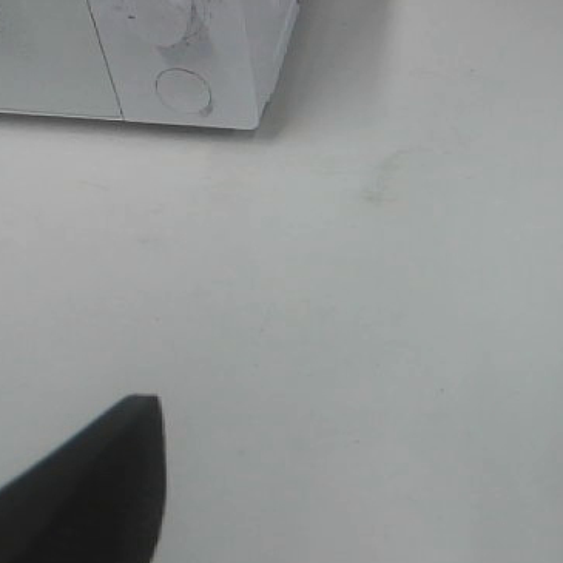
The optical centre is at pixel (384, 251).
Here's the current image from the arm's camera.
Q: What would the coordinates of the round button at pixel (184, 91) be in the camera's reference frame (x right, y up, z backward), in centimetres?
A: (-13.1, 10.2, -50.4)
